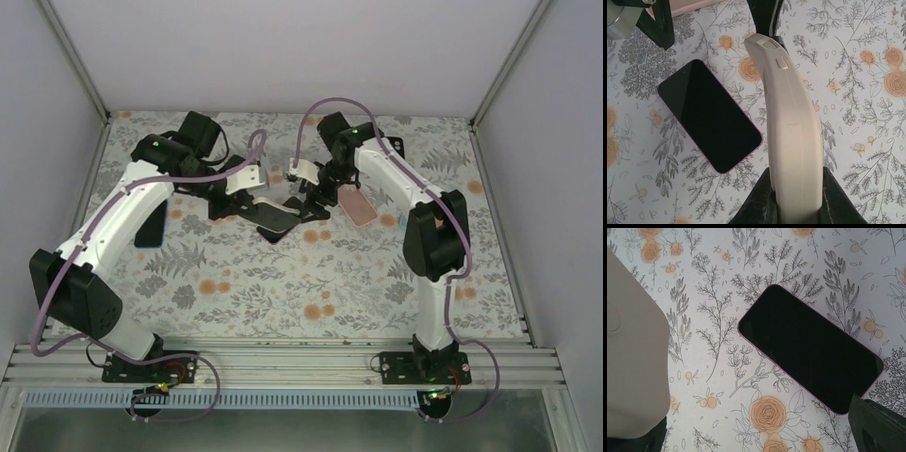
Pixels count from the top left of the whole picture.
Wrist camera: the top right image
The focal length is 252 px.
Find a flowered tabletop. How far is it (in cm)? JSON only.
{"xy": [870, 143], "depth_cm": 32.7}
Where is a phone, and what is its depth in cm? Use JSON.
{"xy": [709, 115], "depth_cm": 32.0}
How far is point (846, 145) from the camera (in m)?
0.325
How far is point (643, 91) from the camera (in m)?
0.333
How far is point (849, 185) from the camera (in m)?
0.312
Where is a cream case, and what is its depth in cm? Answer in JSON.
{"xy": [791, 126], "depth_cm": 7.0}
